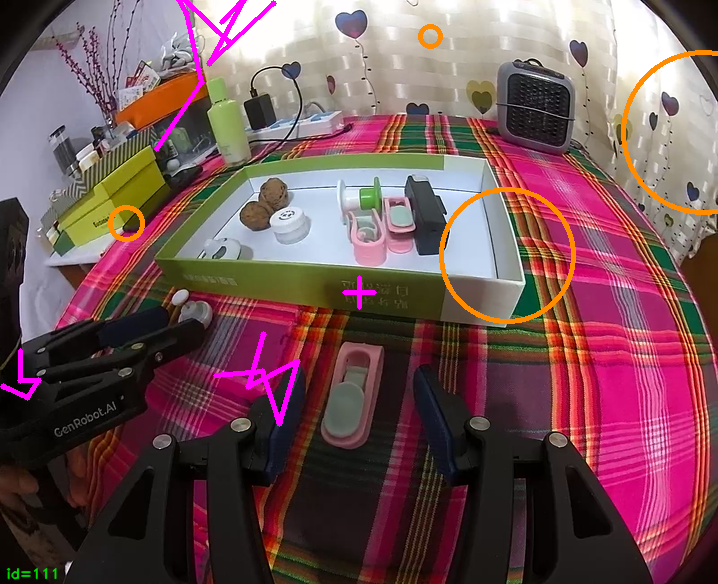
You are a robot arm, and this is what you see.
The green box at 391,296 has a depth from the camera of 13.4cm.
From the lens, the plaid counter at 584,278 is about 14.3cm away.
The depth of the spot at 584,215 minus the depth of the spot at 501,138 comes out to -13.8cm.
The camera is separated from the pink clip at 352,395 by 10.3cm.
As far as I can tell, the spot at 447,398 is 8.9cm from the camera.
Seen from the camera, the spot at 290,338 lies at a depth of 15.0cm.
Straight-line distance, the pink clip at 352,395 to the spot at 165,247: 18.1cm.
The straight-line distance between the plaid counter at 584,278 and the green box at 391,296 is 14.1cm.
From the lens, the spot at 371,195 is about 18.6cm away.
